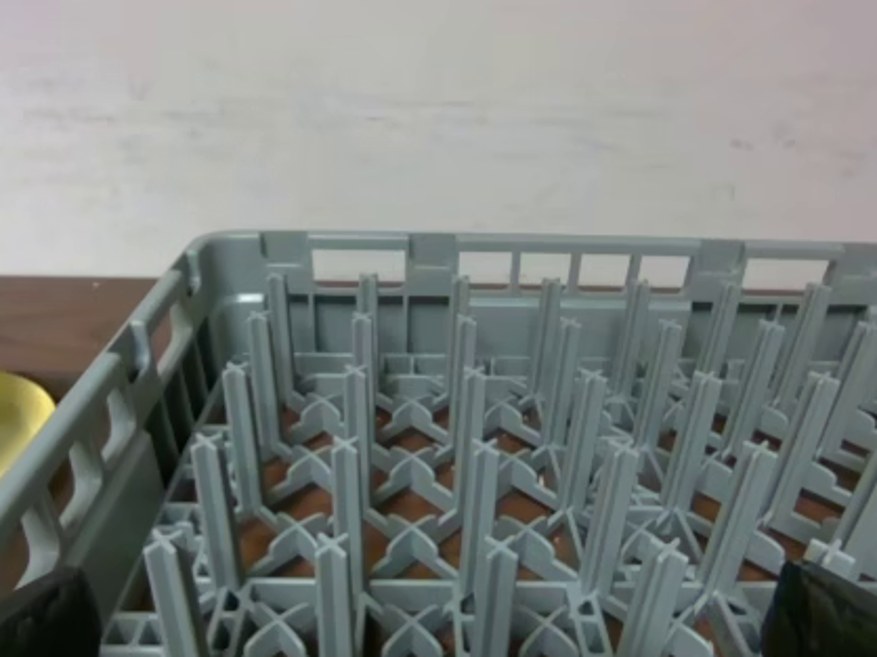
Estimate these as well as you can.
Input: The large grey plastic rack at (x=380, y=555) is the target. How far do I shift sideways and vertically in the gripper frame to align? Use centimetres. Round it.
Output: 2 cm to the left / 14 cm down
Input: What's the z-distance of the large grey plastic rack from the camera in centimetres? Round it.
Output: about 32 cm
